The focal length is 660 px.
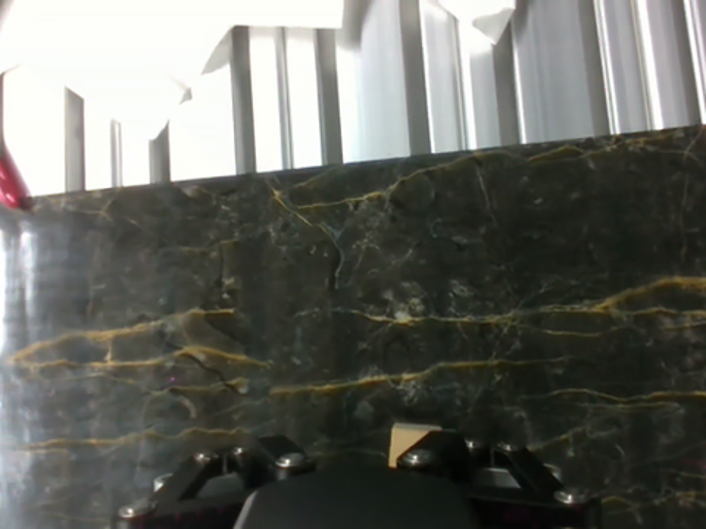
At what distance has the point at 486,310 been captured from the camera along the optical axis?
10.98 inches

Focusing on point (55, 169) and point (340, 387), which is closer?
point (340, 387)

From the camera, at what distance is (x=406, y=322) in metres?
0.282

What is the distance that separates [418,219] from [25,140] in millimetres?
185

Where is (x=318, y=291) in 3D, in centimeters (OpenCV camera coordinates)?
(-1.5, 1.2, 28.8)

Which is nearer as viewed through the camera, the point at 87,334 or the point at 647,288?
the point at 647,288

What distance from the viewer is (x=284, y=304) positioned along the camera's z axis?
28.8 centimetres

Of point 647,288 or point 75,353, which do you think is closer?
point 647,288

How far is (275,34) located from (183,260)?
0.112 meters

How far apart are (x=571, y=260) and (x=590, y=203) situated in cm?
2.6

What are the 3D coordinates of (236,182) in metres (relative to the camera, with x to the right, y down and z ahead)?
(-0.052, -0.037, 0.298)

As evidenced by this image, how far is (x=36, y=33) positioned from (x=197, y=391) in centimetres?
18.3

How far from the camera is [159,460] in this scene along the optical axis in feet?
0.937

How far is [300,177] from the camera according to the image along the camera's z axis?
29.5cm

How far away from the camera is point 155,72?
1.004ft

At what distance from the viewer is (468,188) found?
11.27 inches

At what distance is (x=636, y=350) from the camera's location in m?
0.270

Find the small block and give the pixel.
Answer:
[411, 444]
